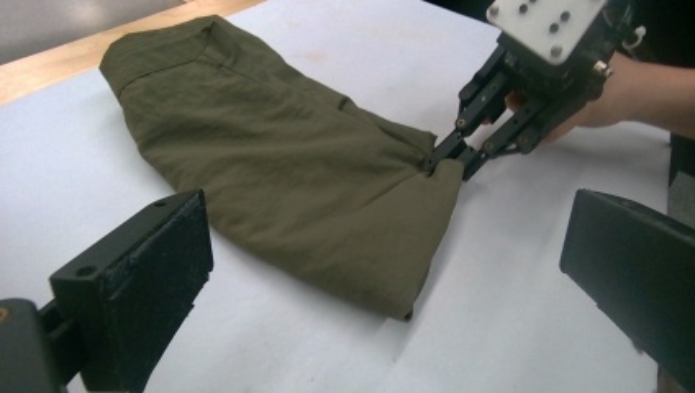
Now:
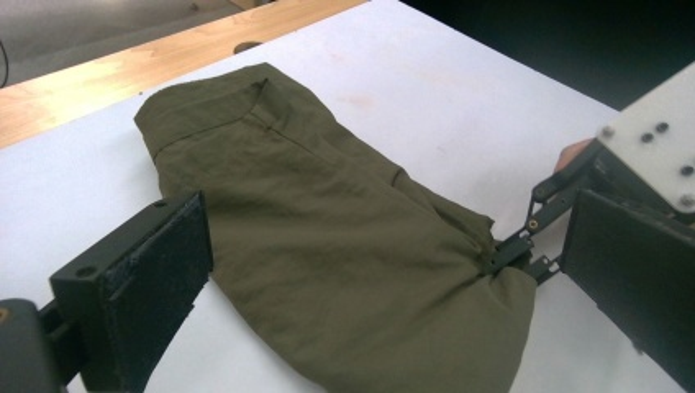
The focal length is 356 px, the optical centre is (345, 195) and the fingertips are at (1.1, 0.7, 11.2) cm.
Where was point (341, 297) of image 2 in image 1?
[291, 195]
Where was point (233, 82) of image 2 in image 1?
[186, 30]
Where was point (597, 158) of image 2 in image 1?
[507, 52]
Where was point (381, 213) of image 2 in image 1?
[326, 129]
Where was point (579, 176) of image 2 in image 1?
[495, 72]
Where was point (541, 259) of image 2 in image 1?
[469, 150]
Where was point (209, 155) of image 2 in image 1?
[165, 87]
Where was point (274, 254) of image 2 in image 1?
[229, 163]
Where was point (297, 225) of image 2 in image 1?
[251, 143]
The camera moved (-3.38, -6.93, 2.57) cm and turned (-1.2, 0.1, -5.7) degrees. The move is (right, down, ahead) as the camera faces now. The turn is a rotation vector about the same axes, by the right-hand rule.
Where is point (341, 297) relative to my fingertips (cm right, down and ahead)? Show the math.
In image 1: (291, 195)
Lens distortion: small
With the camera's turn undone = (291, 195) rotated by (1.2, -0.1, 5.7) degrees = (291, 182)
Shift in y = 182 - 297 = -115 px
Pixels from centre = 182 - 195 = -13 px
Depth = (focal length * move down - pixels from centre * move ahead) / shift = (356 * (-6.93) - (-13) * 2.57) / (-115) = (-2467.08 - (-33.41)) / (-115) = -2433.67 / (-115) = 21.2 cm
Right of the camera = (x - centre x) * depth / focal length = (341 - 345) * 21.2 / 356 = -0.2 cm
Down from the camera = (y - centre y) * depth / focal length = (297 - 195) * 21.2 / 356 = 6.1 cm
Offset = (right, down, depth) - fingertips = (-0.2, 6.1, 21.2) - (1.1, 0.7, 11.2) = (-1.3, 5.4, 10.0) cm
Between the fingers? no
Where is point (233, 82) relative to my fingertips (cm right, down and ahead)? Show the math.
In image 1: (186, 30)
Lens distortion: small
With the camera's turn undone = (186, 30) rotated by (1.2, -0.1, 5.7) degrees = (201, 5)
Shift in y = 5 - 82 = -77 px
Pixels from centre = 5 - 195 = -190 px
Depth = (focal length * move down - pixels from centre * move ahead) / shift = (356 * (-6.93) - (-190) * 2.57) / (-77) = (-2467.08 - (-488.3)) / (-77) = -1978.78 / (-77) = 25.7 cm
Right of the camera = (x - centre x) * depth / focal length = (233 - 345) * 25.7 / 356 = -8.1 cm
Down from the camera = (y - centre y) * depth / focal length = (82 - 195) * 25.7 / 356 = -8.2 cm
Offset = (right, down, depth) - fingertips = (-8.1, -8.2, 25.7) - (1.1, 0.7, 11.2) = (-9.2, -8.9, 14.5) cm
Between the fingers? no
